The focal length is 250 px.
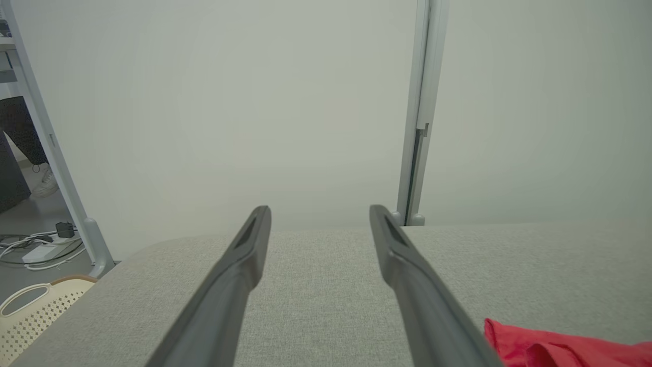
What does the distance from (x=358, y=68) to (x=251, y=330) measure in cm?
59.6

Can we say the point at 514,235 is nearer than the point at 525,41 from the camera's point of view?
Yes

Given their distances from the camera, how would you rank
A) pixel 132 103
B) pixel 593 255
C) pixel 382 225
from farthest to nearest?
pixel 132 103, pixel 593 255, pixel 382 225

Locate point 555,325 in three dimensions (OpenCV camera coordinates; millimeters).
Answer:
(228, 131, 239)

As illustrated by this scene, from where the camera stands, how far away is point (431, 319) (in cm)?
6.1

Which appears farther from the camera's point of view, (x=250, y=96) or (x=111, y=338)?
(x=250, y=96)

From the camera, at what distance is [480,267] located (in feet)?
1.069

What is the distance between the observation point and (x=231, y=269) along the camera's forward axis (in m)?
0.068

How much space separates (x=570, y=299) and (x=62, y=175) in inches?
45.80

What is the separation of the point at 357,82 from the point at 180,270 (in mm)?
555

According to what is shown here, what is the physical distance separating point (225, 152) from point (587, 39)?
3.143 ft

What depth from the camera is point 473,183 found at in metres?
0.717

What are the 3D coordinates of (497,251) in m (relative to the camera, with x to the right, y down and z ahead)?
(0.250, 0.083, 0.364)

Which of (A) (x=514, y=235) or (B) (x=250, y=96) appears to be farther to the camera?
(B) (x=250, y=96)

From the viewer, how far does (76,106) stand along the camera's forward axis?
632mm

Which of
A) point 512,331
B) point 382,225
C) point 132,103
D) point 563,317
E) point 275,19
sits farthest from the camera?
point 132,103

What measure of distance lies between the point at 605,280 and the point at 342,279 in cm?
32.9

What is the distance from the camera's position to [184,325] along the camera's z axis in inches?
2.16

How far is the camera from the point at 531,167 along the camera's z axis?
27.37 inches

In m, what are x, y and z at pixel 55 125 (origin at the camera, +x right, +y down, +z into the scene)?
(-0.753, -0.193, 0.649)

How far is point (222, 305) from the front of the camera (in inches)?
2.37

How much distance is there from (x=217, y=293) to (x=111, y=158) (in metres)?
0.874

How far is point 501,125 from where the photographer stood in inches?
25.59
